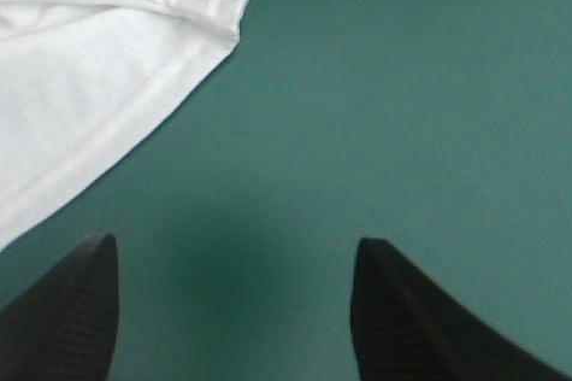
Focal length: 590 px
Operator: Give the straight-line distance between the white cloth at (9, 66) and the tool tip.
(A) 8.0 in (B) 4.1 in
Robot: A
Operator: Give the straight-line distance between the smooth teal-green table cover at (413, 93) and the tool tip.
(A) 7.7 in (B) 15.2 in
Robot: A
